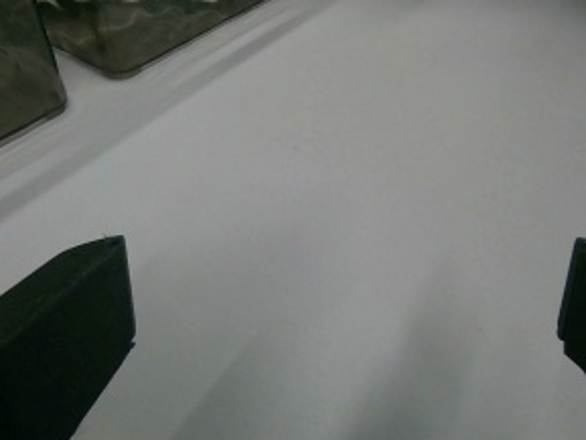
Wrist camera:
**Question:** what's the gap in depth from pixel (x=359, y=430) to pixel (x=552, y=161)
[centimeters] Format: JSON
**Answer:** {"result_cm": 8.4}

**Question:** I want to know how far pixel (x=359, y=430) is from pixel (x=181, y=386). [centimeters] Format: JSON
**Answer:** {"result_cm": 5.1}

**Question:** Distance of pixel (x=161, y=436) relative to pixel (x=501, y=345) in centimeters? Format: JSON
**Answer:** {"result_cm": 10.7}

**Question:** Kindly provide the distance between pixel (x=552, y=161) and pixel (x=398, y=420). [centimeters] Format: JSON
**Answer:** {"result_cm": 15.0}

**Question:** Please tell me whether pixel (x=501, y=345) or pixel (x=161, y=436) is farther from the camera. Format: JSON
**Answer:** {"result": "pixel (x=501, y=345)"}

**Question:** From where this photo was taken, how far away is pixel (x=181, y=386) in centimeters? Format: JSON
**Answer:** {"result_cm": 12.3}

